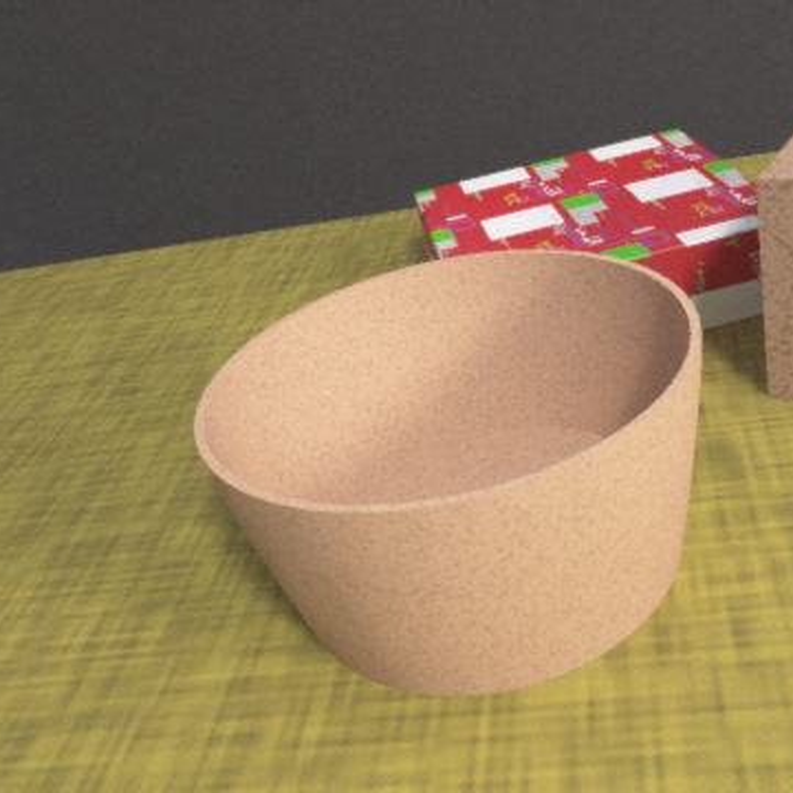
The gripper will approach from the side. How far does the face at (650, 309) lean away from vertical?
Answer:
7°
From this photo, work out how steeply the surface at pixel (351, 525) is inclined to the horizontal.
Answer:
85°
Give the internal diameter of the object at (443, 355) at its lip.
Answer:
134 mm
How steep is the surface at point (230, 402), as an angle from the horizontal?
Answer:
84°
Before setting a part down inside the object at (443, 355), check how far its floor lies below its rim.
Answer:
62 mm
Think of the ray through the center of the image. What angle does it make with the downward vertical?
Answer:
61°
